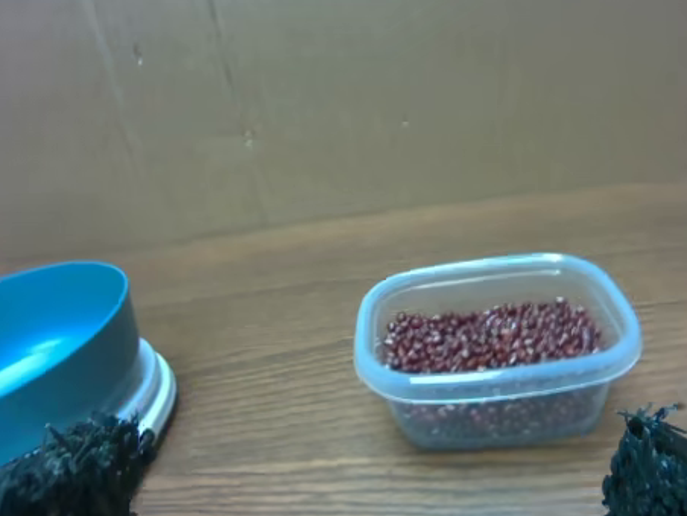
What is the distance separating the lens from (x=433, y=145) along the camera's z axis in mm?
585

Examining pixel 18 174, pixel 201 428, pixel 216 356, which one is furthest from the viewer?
pixel 18 174

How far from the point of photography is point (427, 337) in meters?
0.32

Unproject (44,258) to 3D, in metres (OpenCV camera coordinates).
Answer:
(-0.411, 0.000, 0.711)

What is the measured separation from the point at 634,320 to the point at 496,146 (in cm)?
36.4

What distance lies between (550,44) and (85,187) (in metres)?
0.59

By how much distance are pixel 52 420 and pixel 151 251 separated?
0.40m

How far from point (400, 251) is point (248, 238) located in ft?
0.70

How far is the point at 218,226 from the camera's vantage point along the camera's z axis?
0.66m

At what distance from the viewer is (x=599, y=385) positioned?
0.787 ft

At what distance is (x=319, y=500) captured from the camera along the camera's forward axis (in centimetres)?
28.5

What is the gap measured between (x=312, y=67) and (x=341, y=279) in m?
0.24

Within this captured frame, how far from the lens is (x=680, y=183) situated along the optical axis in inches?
21.29

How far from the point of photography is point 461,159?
0.59m

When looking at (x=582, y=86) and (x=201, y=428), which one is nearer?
(x=201, y=428)

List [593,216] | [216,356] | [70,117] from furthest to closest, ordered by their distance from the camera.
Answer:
[70,117], [593,216], [216,356]

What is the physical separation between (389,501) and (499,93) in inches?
17.77

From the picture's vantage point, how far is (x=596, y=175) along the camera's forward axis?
581mm

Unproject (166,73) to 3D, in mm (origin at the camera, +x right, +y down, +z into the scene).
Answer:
(-201, -210, 579)

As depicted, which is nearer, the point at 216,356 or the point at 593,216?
the point at 216,356

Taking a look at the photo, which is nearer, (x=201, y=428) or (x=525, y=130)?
(x=201, y=428)

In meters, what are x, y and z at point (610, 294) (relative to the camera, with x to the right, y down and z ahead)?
(0.158, 0.022, 0.280)

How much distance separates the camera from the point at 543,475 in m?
0.27
